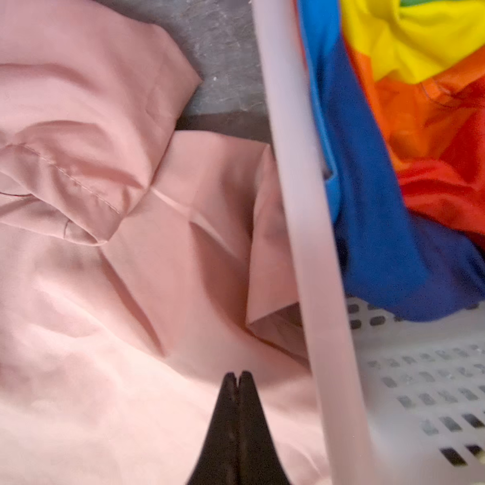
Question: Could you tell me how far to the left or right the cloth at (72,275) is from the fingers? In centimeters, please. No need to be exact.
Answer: 9 cm left

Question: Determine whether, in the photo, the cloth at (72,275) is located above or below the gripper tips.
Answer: above

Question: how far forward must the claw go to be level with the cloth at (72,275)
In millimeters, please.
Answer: about 66 mm

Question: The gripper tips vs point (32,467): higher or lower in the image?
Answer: higher

